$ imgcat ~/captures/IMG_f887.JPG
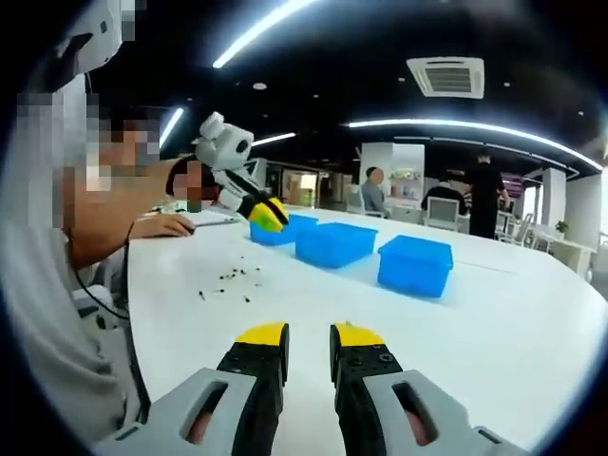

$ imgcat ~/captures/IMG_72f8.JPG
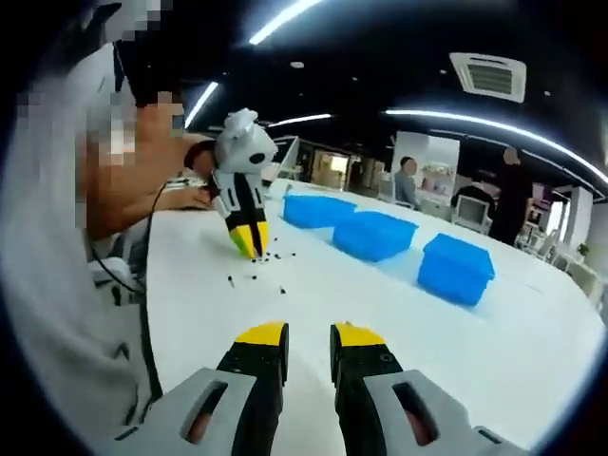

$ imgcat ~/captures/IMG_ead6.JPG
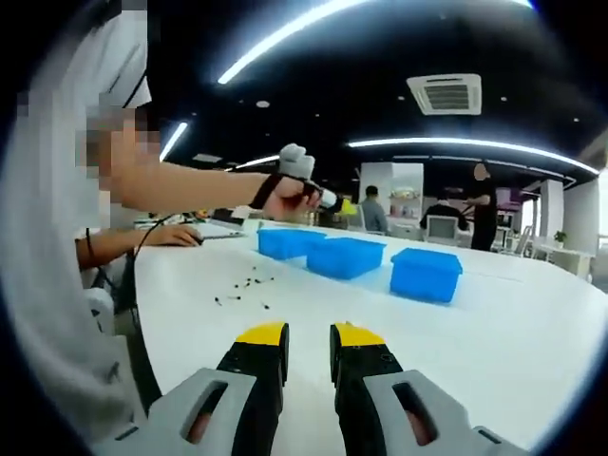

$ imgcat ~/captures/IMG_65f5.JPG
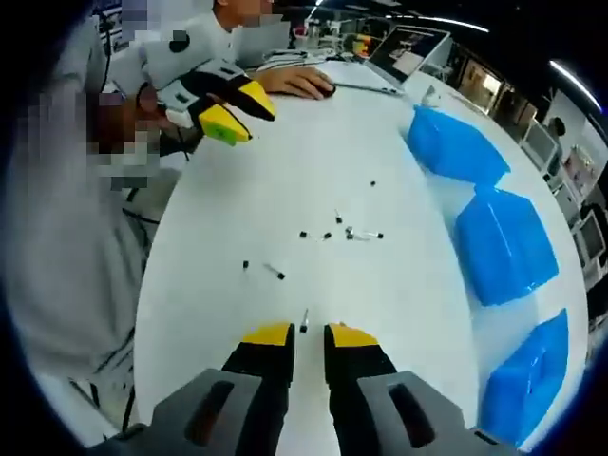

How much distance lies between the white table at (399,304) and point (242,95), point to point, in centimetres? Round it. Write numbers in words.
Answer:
Twenty-two centimetres.
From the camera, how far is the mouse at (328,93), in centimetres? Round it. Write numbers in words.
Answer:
Thirty-three centimetres.
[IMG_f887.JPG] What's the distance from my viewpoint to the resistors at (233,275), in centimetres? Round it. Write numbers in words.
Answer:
Twenty-nine centimetres.
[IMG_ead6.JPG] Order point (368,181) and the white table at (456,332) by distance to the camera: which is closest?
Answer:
The white table at (456,332).
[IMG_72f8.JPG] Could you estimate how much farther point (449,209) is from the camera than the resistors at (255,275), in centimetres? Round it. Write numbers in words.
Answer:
Two hundred twenty-three centimetres.
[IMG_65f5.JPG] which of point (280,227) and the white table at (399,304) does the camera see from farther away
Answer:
Point (280,227).
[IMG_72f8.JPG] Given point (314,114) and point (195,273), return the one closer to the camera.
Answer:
Point (195,273).
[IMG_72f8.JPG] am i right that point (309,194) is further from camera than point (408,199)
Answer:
Nope.
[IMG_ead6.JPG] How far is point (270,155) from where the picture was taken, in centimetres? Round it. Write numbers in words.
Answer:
Four hundred seventy-eight centimetres.
